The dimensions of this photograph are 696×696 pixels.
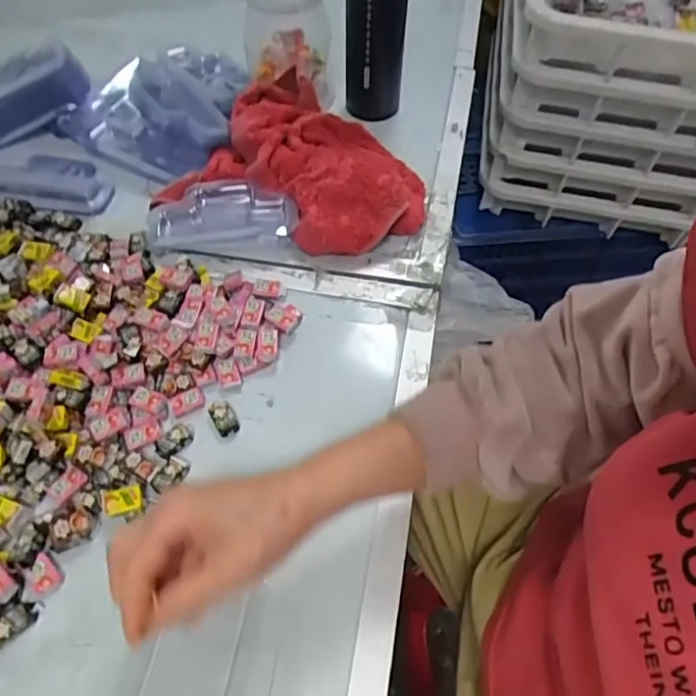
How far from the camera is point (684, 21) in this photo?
68.9 centimetres

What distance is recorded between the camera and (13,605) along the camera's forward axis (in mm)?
374

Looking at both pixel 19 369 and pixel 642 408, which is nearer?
pixel 642 408

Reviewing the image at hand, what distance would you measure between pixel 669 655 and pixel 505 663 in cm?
18.9

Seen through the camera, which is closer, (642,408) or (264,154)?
(642,408)

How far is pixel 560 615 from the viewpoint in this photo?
1.068ft

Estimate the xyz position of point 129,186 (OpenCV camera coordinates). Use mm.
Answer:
(-234, -173, 603)

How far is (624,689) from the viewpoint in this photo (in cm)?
22.1

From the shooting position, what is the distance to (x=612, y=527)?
249 millimetres

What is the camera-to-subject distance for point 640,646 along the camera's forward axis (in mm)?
218

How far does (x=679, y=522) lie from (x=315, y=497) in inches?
6.90

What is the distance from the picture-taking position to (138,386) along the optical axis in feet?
1.48

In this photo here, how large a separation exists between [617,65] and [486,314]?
13.33 inches

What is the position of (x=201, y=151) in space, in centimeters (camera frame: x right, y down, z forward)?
(-15.4, -20.7, 59.3)

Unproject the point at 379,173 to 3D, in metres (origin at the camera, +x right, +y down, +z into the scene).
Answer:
(0.030, -0.163, 0.524)

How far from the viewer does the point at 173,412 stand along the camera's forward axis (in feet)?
1.48

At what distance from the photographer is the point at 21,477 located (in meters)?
0.41

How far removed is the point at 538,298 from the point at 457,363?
0.69 metres

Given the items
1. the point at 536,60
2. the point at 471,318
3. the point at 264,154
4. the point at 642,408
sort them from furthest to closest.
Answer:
the point at 536,60
the point at 471,318
the point at 264,154
the point at 642,408

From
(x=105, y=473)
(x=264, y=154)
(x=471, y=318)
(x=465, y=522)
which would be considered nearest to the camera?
(x=105, y=473)

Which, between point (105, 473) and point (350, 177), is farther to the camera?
point (350, 177)

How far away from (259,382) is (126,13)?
755 mm

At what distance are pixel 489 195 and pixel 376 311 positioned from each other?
42.7cm
